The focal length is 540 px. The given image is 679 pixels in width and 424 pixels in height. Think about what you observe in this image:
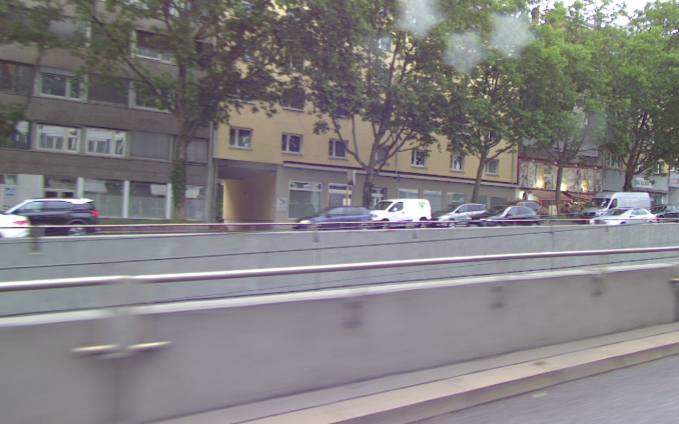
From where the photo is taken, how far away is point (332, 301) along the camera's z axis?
14.8m

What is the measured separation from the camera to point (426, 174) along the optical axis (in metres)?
43.8

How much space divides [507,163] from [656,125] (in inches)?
576

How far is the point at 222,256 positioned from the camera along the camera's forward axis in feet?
42.9

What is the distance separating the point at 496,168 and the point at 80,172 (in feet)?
110

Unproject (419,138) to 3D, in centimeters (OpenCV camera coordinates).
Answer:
(579, -507, 3855)

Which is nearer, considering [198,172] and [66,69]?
[66,69]

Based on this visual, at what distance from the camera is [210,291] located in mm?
12899

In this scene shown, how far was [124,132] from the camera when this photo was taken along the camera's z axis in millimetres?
32711

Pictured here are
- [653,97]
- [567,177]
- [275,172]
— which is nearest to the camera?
[275,172]

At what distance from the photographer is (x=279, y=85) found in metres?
30.5

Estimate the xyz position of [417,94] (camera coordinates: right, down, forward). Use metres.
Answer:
(4.82, -6.94, 32.95)

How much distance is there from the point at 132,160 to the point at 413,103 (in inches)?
684

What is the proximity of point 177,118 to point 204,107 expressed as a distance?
255 cm

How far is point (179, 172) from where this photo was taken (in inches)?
1132

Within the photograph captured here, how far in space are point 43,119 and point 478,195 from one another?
33813mm

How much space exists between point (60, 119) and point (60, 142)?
129 centimetres

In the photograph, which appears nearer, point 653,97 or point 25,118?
point 25,118

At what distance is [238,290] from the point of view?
13348mm

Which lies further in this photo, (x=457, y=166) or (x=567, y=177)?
(x=567, y=177)

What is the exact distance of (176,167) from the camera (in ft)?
94.0

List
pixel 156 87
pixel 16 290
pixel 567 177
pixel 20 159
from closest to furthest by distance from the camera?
1. pixel 16 290
2. pixel 20 159
3. pixel 156 87
4. pixel 567 177

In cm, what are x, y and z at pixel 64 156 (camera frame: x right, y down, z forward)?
(-1595, -311, 3099)
